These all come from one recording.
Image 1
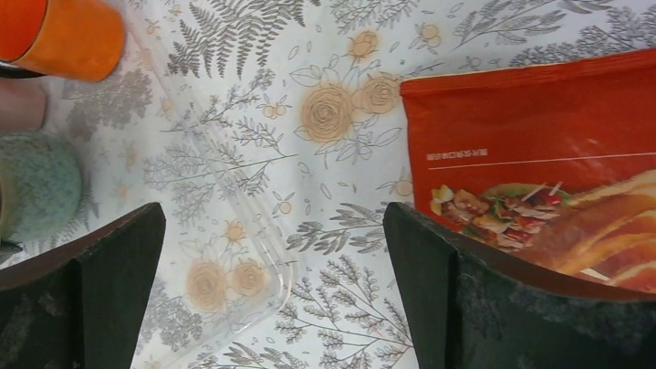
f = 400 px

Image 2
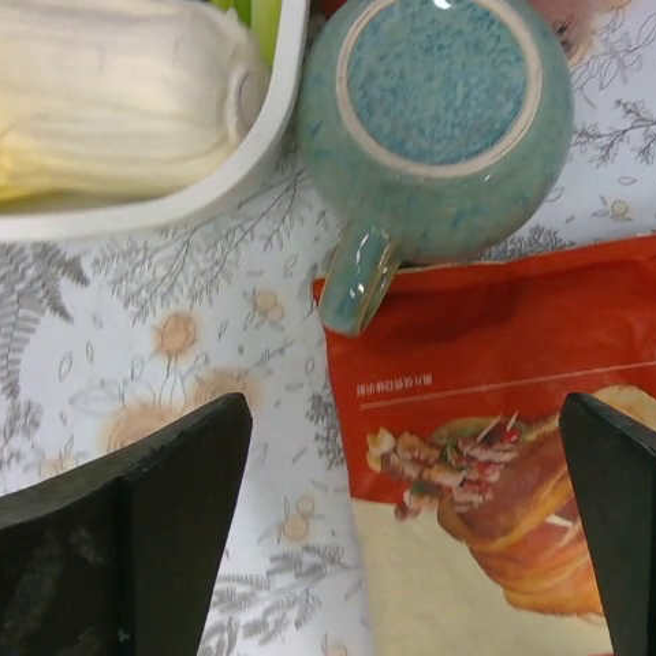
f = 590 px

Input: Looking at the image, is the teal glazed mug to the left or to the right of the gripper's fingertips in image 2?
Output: Right.
